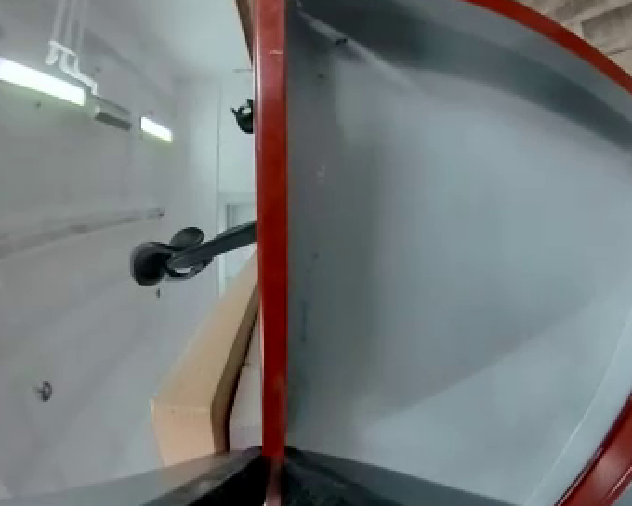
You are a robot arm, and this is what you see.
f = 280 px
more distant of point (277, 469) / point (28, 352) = Point (28, 352)
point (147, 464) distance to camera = 4.05 metres
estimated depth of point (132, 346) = 4.31 metres
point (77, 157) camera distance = 2.95 metres
